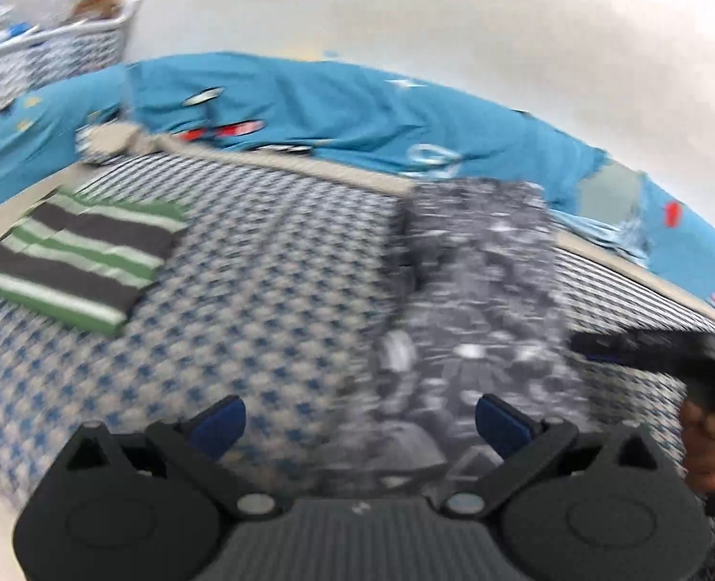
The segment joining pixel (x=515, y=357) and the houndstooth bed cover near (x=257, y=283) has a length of twenty-three centimetres.
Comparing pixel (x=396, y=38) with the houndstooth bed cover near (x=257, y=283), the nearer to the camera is the houndstooth bed cover near (x=257, y=283).
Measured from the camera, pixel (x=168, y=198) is forty centimetres away.
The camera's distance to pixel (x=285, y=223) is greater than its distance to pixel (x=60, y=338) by nineteen centimetres.
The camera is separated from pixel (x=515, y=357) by twenty-four centimetres.
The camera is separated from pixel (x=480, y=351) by twenty-four centimetres.
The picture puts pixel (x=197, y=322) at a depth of twenty-seven centimetres.
